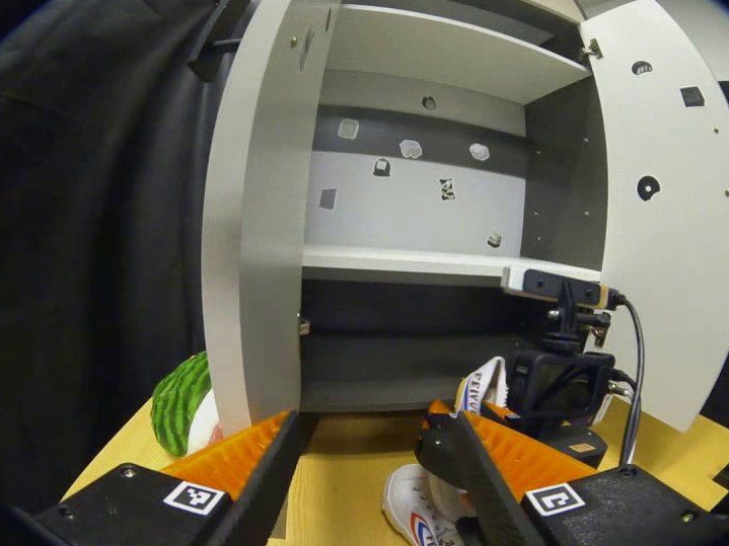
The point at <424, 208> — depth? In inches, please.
25.4 inches
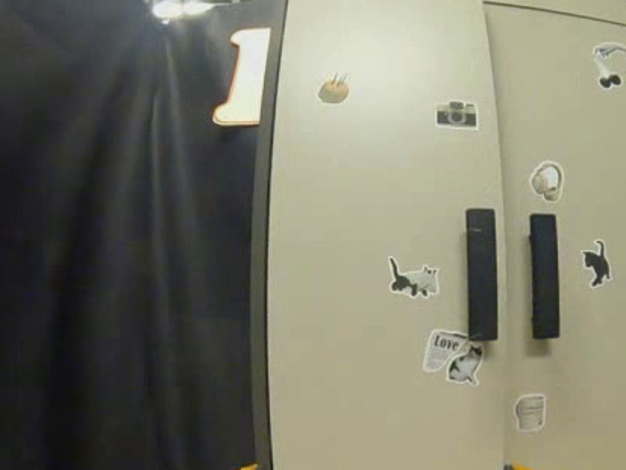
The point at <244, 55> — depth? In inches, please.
43.7 inches
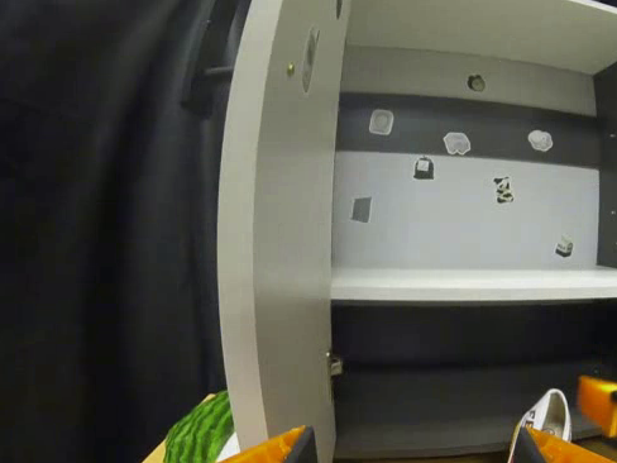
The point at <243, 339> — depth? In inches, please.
5.9 inches
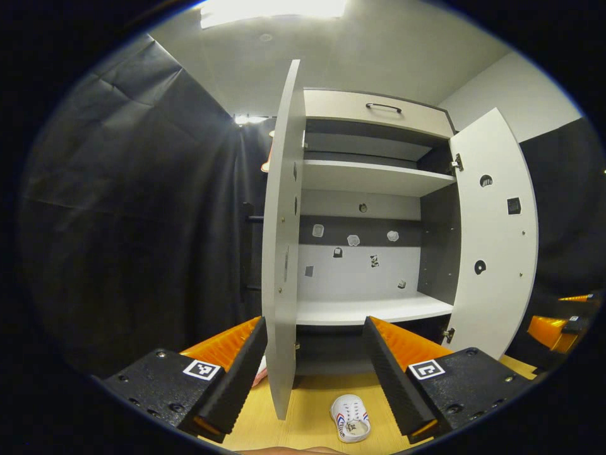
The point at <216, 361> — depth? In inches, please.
3.1 inches
